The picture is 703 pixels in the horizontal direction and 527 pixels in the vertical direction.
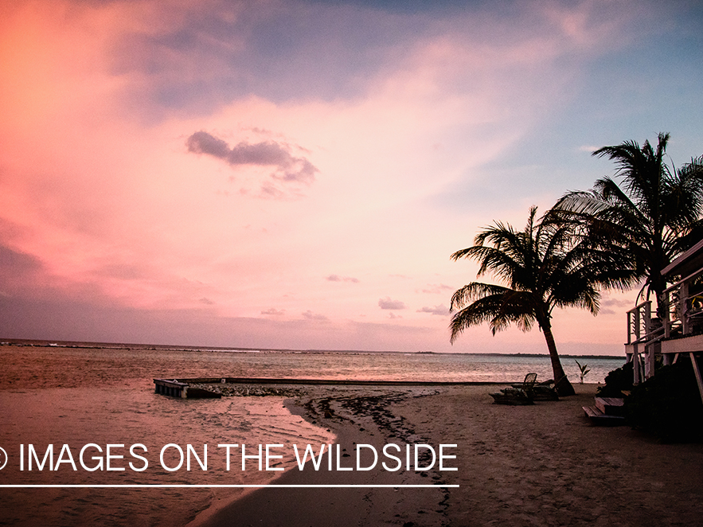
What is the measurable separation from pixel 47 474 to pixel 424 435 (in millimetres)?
8340

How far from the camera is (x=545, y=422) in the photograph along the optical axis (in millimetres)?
13560

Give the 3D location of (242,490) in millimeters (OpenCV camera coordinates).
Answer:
(-1837, 3843, 8923)

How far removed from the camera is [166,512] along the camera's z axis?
8.01 metres

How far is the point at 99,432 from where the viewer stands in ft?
48.3

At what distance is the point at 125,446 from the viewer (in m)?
12.9

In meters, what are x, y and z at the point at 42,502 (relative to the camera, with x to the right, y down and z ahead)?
(-4.87, 3.78, 8.44)

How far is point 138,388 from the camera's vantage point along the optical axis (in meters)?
30.7

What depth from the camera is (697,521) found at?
5.98 m

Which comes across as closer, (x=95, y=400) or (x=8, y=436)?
(x=8, y=436)

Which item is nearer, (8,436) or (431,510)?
(431,510)

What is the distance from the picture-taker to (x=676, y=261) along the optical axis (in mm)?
13266

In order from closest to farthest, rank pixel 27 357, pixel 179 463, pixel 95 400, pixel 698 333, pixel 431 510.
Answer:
pixel 431 510, pixel 698 333, pixel 179 463, pixel 95 400, pixel 27 357

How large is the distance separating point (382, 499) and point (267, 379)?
27.3 meters

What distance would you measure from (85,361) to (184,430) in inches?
2109

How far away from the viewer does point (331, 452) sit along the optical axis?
11.9 meters

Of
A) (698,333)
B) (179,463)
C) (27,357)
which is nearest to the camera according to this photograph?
(698,333)

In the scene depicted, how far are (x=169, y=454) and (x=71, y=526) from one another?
477cm

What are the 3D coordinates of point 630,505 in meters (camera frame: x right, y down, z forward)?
(3.63, 3.15, 6.70)

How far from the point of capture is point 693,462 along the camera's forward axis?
26.2ft

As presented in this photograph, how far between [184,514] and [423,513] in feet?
11.6

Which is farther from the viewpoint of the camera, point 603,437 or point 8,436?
point 8,436

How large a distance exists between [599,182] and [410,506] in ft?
50.7
